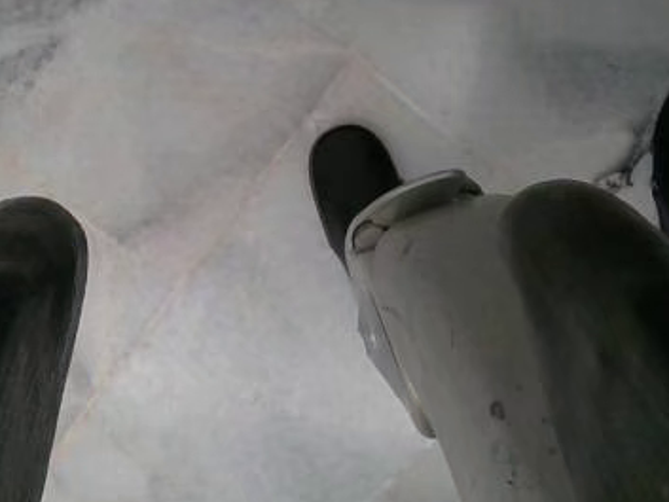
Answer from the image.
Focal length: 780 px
**Checking: how far is the point at (235, 25) from my camera right now (millimetres)? Answer in JSON.**
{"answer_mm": 610}

**what is distance of the point at (21, 232) to the camera
Answer in millimetres. Answer in JSON.**
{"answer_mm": 84}

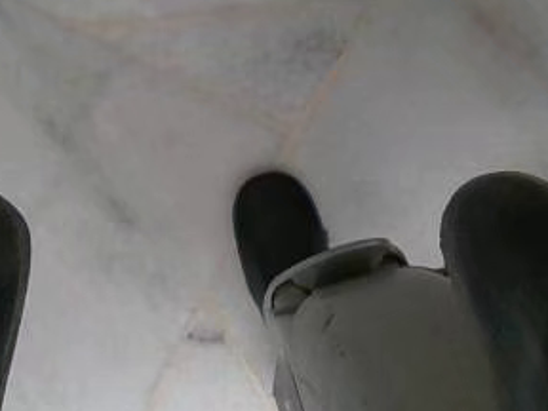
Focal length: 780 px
**Checking: how far is the point at (402, 16) from my camera right now (millimetres)? Answer in JSON.**
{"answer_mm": 635}

**what is distance of the point at (58, 137) to the camera
Answer in millimetres. Answer in JSON.**
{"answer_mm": 632}

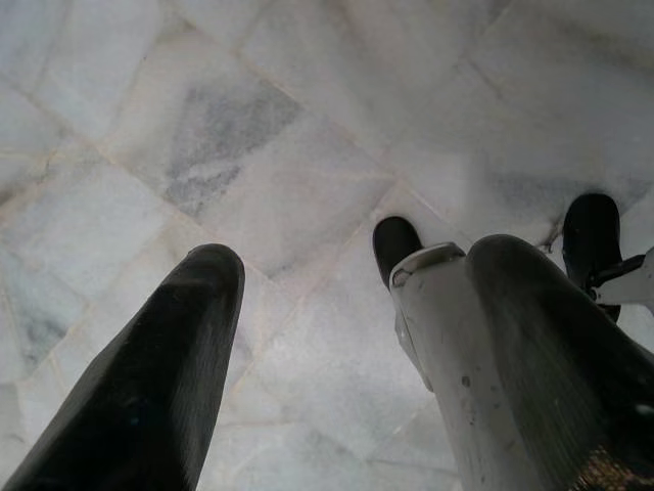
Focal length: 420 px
**Checking: how far is the point at (404, 203) from my camera right now (millimetres)? Answer in JSON.**
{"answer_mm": 620}

**what is distance of the point at (518, 291) to the camera
Answer in millimetres. Answer in JSON.**
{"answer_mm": 80}

